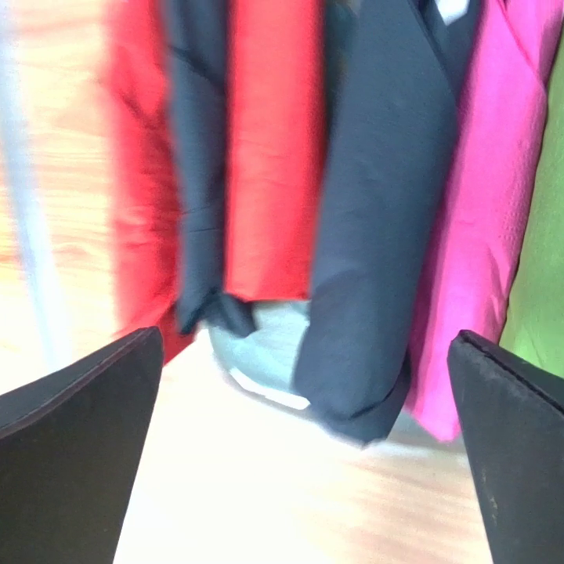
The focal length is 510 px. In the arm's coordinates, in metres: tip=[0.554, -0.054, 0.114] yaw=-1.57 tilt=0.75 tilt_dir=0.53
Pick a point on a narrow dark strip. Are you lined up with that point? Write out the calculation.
Narrow dark strip: at (197, 153)
Going straight down, the gripper lands at: (355, 297)
Offset right in the picture ≈ -0.075 m
Offset up in the picture ≈ 0.053 m
Picture right, in the arm's axes = (cos(yaw), sin(yaw)) = (cos(-1.57), sin(-1.57)) = (0.001, -1.000)
Picture up, in the arm's axes = (-sin(yaw), cos(yaw)) = (1.000, 0.001)
Move = offset right * picture right + offset up * picture up = -0.075 * (0.001, -1.000) + 0.053 * (1.000, 0.001) = (0.053, 0.075) m
Target = tip + move = (0.554, -0.054) + (0.053, 0.075) = (0.607, 0.021) m
Length of the move = sqrt(0.053^2 + 0.075^2) = 0.092 m
Lined up (within 0.02 m)? 0.092 >= 0.02, so no
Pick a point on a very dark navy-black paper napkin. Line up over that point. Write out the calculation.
Very dark navy-black paper napkin: at (374, 200)
Going straight down, the gripper lands at: (355, 297)
Offset right in the picture ≈ 0.006 m
Offset up in the picture ≈ 0.036 m
Picture right, in the arm's axes = (cos(yaw), sin(yaw)) = (cos(-1.57), sin(-1.57)) = (0.001, -1.000)
Picture up, in the arm's axes = (-sin(yaw), cos(yaw)) = (1.000, 0.001)
Move = offset right * picture right + offset up * picture up = 0.006 * (0.001, -1.000) + 0.036 * (1.000, 0.001) = (0.036, -0.006) m
Target = tip + move = (0.554, -0.054) + (0.036, -0.006) = (0.590, -0.060) m
Length of the move = sqrt(0.036^2 + (-0.006)^2) = 0.036 m
Lined up before moving (within 0.02 m)? 0.036 >= 0.02, so no
